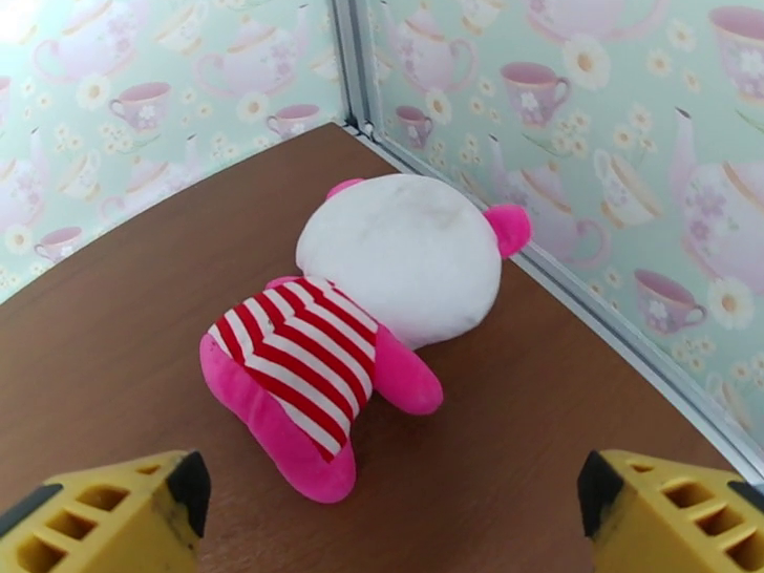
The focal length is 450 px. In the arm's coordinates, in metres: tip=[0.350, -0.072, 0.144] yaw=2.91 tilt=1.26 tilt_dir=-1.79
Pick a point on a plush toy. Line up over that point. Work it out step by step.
Plush toy: pixel (367, 301)
Going straight down, the gripper lands at: (422, 555)
Offset right in the picture ≈ -0.023 m
Offset up in the picture ≈ 0.117 m
Picture right, in the arm's axes = (cos(yaw), sin(yaw)) = (cos(2.91), sin(2.91)) = (-0.973, 0.230)
Picture up, in the arm's axes = (-sin(yaw), cos(yaw)) = (-0.230, -0.973)
Move = offset right × picture right + offset up × picture up = -0.023 × (-0.973, 0.230) + 0.117 × (-0.230, -0.973) = (-0.005, -0.119) m
Target = tip + move = (0.350, -0.072) + (-0.005, -0.119) = (0.345, -0.191) m
Distance to move = √((-0.005)² + (-0.119)²) = 0.119 m
Lined up before the move (within 0.02 m)? 0.119 ≥ 0.02, so no
